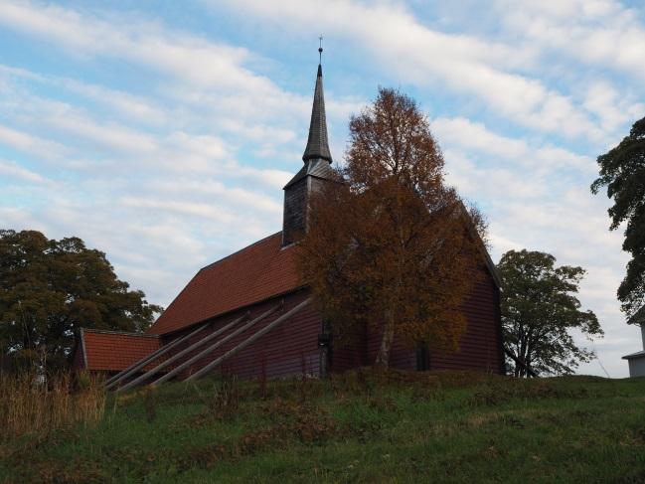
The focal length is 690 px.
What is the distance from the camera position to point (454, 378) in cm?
1883

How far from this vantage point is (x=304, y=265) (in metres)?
21.4

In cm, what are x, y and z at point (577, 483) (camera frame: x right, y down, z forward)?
(310, 293, 841)

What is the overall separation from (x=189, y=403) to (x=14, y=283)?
2839 cm

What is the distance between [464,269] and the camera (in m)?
21.2

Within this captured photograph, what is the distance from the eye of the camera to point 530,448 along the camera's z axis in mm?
9953

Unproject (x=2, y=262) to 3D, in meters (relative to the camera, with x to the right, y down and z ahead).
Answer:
(-19.76, 1.29, 42.78)

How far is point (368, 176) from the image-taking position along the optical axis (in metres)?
21.9

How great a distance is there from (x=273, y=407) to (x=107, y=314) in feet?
109

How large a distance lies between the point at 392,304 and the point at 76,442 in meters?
9.93

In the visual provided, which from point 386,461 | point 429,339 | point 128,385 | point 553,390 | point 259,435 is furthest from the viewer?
point 128,385

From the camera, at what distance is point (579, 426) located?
10992 mm

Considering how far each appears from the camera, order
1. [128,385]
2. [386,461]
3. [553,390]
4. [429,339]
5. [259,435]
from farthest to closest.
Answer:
[128,385] → [429,339] → [553,390] → [259,435] → [386,461]

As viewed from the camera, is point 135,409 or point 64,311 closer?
point 135,409

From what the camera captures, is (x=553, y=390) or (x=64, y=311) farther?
(x=64, y=311)

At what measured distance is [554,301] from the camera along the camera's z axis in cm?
4472

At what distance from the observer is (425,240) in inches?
820

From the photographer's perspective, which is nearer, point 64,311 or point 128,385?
point 128,385

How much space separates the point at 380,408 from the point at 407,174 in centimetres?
972

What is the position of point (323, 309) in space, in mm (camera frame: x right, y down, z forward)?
(31, 2108, 21609)

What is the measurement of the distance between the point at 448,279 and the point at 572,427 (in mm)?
10100

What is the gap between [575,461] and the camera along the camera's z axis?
30.1ft

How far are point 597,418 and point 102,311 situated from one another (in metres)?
37.7
